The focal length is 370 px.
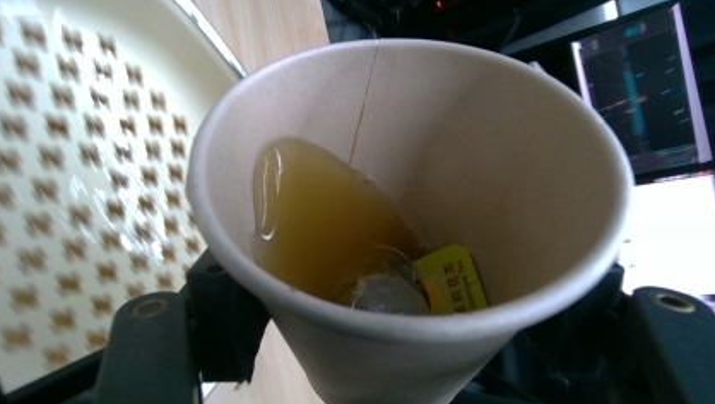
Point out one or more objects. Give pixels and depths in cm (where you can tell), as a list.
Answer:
- wet tea bag (382,295)
- strainer (88,168)
- cup (471,168): 9.8 cm

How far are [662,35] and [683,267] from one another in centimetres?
97.6

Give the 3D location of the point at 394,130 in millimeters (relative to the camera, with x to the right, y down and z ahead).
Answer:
(10, -20, 104)

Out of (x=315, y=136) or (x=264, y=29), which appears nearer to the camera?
(x=315, y=136)

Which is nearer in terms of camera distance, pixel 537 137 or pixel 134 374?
pixel 134 374

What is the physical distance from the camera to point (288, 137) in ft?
0.297

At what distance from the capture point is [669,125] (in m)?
1.470

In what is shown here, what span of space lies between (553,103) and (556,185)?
0.017 metres

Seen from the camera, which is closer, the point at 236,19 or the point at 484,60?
the point at 484,60

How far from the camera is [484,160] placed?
0.311ft

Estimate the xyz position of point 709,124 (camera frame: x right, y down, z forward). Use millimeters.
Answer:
(1332, -295, 1410)

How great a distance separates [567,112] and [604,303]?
38 millimetres

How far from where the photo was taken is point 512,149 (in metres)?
0.087

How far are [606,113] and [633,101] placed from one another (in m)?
0.099

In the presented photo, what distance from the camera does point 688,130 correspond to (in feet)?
4.738

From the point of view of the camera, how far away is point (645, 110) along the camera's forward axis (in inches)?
58.79

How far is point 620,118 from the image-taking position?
1.546 m

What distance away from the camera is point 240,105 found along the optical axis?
0.075 meters
